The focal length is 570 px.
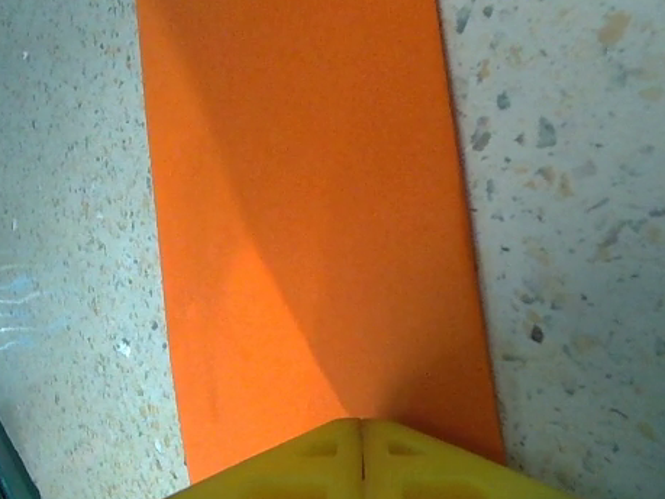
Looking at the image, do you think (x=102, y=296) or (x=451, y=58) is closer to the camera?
(x=451, y=58)

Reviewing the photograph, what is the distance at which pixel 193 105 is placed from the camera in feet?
0.436

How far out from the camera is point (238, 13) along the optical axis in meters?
0.115

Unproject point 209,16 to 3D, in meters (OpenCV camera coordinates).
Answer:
(-0.027, -0.051, 0.124)

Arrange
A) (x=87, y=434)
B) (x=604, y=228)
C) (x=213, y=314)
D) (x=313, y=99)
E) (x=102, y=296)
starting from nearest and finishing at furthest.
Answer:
1. (x=604, y=228)
2. (x=313, y=99)
3. (x=213, y=314)
4. (x=102, y=296)
5. (x=87, y=434)

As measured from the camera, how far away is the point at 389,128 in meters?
0.086

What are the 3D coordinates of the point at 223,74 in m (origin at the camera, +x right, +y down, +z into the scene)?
(-0.023, -0.037, 0.121)

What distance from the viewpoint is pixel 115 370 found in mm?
200

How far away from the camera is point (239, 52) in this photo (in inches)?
4.55

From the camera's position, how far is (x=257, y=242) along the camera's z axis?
117 millimetres

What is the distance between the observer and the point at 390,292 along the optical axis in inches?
3.50

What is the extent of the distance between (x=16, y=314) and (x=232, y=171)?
9.91 inches

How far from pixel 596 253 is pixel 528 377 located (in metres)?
0.019

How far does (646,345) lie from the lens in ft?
0.205

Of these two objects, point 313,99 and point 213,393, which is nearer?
point 313,99

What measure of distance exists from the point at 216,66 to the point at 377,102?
5.1 cm

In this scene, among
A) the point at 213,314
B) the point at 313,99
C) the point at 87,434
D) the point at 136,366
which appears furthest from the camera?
the point at 87,434

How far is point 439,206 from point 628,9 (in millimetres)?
33

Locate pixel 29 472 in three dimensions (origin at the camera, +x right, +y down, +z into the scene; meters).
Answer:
(-0.168, 0.123, 0.322)

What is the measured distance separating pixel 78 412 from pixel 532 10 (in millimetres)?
234

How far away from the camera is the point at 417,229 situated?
0.274 feet

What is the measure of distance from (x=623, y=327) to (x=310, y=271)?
0.055m

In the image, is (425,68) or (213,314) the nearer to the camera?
(425,68)
